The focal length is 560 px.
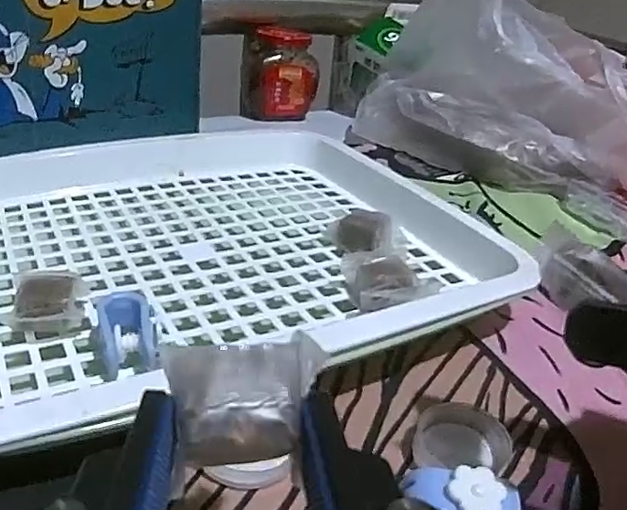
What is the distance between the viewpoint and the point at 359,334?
0.22m

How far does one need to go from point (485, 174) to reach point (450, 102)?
0.08 m

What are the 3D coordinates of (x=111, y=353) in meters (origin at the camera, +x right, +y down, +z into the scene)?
(-0.078, 0.038, 0.206)

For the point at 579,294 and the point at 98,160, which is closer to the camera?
the point at 579,294

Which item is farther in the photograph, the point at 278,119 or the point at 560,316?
the point at 278,119

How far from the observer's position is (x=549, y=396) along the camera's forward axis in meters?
0.26

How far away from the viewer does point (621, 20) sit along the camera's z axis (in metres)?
2.12

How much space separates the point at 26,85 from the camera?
429 millimetres

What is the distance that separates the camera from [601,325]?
152 mm

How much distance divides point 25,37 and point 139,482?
45.3 cm

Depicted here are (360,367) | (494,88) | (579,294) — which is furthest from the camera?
(494,88)

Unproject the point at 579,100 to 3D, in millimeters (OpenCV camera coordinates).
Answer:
(262, -147, 490)

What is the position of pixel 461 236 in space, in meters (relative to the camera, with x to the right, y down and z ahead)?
(0.092, -0.012, 0.342)

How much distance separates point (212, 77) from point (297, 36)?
124.5 centimetres

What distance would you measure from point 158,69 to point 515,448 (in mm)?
433

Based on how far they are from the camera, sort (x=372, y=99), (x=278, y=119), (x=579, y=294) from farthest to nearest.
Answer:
1. (x=278, y=119)
2. (x=372, y=99)
3. (x=579, y=294)

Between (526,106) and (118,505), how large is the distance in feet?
1.73

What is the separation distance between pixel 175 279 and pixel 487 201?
284mm

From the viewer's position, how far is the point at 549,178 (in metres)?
0.49

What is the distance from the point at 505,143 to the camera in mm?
500

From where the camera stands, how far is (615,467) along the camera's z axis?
21.8 centimetres

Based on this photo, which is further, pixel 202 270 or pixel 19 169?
pixel 19 169

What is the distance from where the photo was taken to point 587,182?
1.567ft
